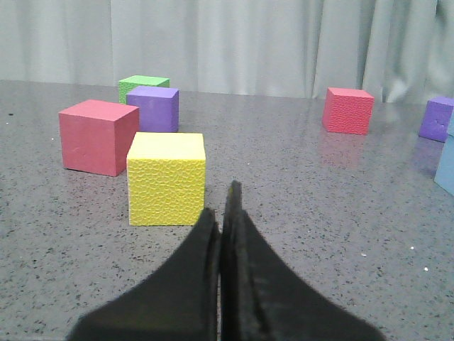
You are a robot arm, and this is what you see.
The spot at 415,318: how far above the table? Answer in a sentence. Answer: Measured up from the table, the spot at 415,318 is at 0.0cm.
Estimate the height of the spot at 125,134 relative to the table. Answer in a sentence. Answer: Relative to the table, the height of the spot at 125,134 is 4.0cm.
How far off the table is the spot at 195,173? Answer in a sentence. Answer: Measured up from the table, the spot at 195,173 is at 4.8cm.
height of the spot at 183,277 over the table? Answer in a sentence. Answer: Relative to the table, the height of the spot at 183,277 is 11.4cm.
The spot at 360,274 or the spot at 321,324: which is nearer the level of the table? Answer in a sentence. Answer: Of the spot at 360,274 and the spot at 321,324, the spot at 360,274 is lower.
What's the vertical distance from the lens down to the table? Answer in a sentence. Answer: The lens's height over the table is 16.4cm.
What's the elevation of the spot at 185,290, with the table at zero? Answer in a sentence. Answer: The spot at 185,290 is 11.5cm above the table.
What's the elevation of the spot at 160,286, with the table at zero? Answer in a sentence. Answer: Measured up from the table, the spot at 160,286 is at 11.5cm.
